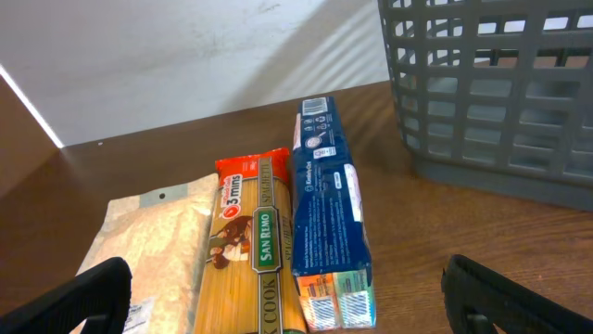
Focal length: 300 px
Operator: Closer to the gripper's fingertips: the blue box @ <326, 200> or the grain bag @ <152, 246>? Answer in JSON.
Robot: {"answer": "blue box"}
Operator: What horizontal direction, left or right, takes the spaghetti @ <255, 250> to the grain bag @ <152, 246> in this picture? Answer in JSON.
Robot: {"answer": "left"}
